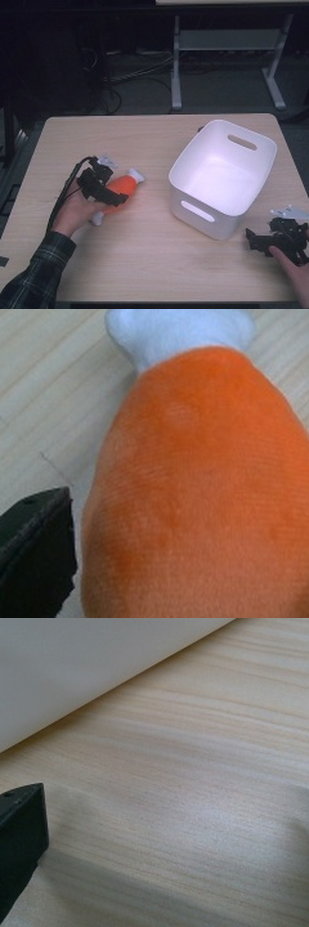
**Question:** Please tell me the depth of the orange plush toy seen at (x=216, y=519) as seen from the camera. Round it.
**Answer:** about 9 centimeters

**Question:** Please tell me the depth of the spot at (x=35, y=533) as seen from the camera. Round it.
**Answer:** about 8 centimeters

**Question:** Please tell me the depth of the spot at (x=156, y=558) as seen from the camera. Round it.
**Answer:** about 9 centimeters

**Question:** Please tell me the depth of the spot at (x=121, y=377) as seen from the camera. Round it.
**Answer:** about 17 centimeters

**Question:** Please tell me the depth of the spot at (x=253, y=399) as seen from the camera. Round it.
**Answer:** about 11 centimeters

